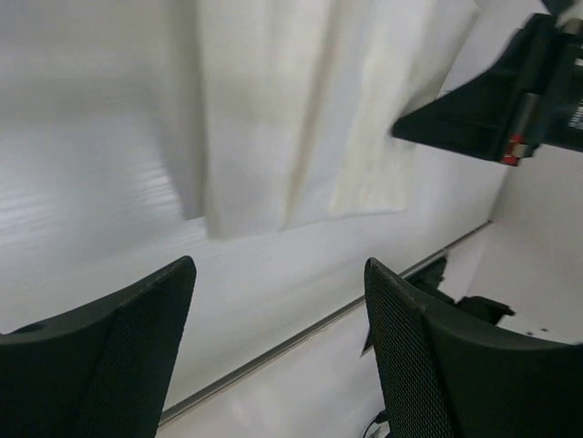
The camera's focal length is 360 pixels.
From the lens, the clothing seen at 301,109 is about 23.9 cm away.
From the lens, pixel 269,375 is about 39.8 cm away.
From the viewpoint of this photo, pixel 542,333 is 42.8 cm away.
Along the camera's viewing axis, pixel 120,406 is 8.8 cm out.
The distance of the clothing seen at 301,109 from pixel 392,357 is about 17.5 cm.
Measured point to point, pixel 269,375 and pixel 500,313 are 31.6 cm apart.
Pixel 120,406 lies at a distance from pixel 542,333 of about 49.3 cm.
